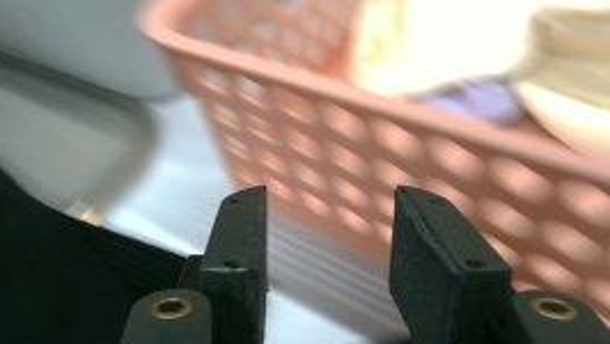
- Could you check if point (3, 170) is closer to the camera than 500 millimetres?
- yes
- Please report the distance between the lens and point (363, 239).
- 172 millimetres
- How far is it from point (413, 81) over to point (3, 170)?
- 194 millimetres
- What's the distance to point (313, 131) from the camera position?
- 141 millimetres
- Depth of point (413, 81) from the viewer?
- 223 millimetres
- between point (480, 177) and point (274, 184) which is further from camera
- point (274, 184)
